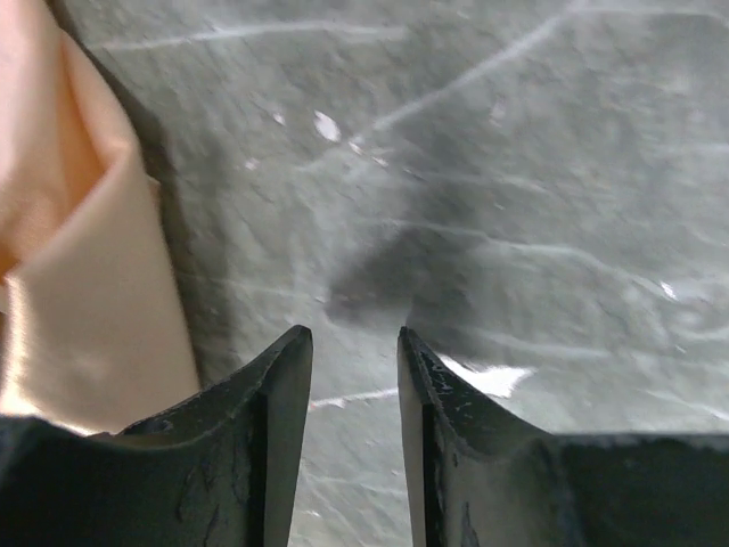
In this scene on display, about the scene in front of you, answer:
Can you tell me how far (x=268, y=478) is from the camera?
85mm

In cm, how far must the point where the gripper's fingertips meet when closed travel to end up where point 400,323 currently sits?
1.5

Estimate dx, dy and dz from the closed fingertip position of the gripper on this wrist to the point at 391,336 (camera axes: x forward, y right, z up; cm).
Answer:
(0.5, 1.2, -0.1)

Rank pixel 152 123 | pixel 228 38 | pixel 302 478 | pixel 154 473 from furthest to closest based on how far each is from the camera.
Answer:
pixel 302 478 → pixel 152 123 → pixel 228 38 → pixel 154 473

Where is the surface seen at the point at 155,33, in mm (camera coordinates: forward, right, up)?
(148, -63, 72)

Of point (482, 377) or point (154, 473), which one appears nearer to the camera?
point (154, 473)

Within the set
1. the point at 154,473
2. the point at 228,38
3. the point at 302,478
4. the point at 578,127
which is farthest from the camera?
the point at 302,478

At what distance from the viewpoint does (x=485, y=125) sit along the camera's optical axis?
12.1 centimetres

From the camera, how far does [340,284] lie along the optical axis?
0.508 feet

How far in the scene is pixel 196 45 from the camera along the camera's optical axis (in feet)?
0.474

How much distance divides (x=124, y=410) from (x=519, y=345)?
121 millimetres

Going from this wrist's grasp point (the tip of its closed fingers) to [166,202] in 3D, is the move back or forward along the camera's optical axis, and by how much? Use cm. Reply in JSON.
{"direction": "forward", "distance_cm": 2.1}

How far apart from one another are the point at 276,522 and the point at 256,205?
94mm

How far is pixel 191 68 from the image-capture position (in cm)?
14.8

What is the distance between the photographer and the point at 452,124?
124 mm

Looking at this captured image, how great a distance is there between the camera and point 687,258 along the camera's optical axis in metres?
0.114

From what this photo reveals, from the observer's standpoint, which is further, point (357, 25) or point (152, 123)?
point (152, 123)

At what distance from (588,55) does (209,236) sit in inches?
4.91

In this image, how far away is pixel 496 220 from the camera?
0.421 feet

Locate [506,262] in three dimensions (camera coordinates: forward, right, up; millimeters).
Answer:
(132, 38, 3)

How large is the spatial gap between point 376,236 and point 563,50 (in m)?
0.067

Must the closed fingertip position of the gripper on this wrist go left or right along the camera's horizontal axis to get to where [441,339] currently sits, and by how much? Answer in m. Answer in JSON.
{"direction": "right", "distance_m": 0.026}

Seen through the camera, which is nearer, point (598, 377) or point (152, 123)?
point (598, 377)

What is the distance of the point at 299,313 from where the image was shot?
0.165m

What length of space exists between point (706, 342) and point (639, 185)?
0.043 m

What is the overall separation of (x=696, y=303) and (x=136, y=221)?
0.504 feet

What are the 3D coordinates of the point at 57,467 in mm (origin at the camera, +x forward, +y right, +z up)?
(35, -22, -14)
